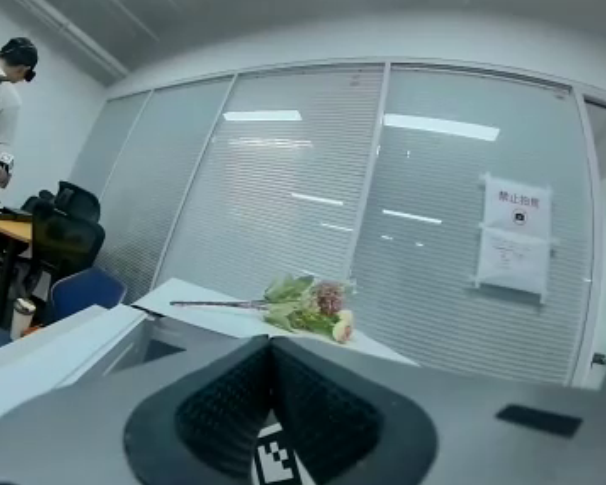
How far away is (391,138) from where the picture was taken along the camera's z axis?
131.0cm

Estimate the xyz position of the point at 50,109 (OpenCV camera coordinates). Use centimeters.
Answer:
(-331.5, -167.3, 211.9)

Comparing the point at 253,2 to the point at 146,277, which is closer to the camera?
the point at 146,277

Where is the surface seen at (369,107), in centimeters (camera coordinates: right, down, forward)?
(40.9, -78.3, 137.4)

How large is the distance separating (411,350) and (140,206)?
2.176m

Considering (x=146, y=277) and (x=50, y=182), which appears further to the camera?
(x=50, y=182)

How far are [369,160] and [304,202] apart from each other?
0.422 metres

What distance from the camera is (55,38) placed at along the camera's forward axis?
5.862ft

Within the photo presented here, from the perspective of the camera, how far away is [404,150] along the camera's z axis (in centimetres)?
127.7

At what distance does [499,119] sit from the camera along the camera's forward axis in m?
1.126

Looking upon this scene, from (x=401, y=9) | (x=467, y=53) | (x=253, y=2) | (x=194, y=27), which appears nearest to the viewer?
(x=467, y=53)

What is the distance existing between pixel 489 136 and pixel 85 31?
4592mm

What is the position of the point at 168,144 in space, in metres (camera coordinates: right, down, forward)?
(-1.156, -0.832, 1.916)

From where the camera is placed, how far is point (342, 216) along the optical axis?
1.332 m

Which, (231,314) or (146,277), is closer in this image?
(231,314)

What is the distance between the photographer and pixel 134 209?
6.297 ft

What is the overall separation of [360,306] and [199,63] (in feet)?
8.423

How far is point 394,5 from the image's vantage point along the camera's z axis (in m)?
1.436

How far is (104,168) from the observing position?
2271 mm

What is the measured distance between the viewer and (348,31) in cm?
152.0

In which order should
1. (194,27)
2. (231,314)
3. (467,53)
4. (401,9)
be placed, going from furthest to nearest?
(194,27) → (401,9) → (467,53) → (231,314)

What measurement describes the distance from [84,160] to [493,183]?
416.0 cm

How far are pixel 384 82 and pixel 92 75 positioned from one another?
400.5 cm
